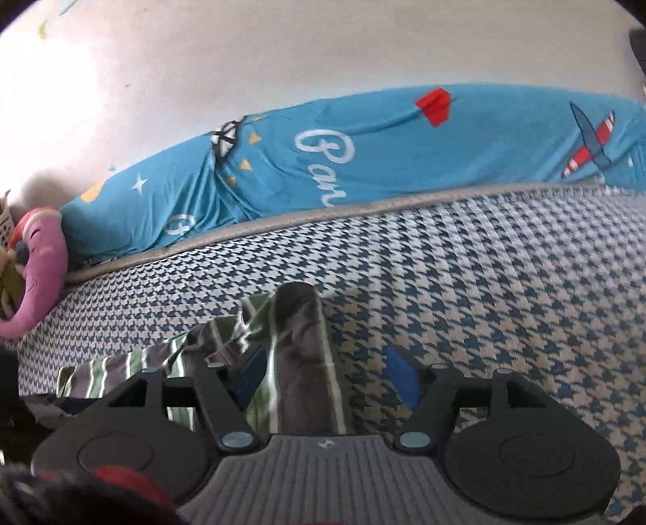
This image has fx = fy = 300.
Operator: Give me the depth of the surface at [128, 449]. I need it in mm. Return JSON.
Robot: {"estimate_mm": 46}
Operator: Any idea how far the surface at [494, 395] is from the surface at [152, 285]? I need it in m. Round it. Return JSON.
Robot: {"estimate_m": 0.48}
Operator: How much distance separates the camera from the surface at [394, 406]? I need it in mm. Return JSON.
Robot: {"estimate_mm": 213}
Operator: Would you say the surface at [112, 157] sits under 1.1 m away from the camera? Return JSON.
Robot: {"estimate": true}
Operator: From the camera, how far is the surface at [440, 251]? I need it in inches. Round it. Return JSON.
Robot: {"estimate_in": 13}
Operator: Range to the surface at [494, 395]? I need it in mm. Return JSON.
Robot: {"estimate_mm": 70}
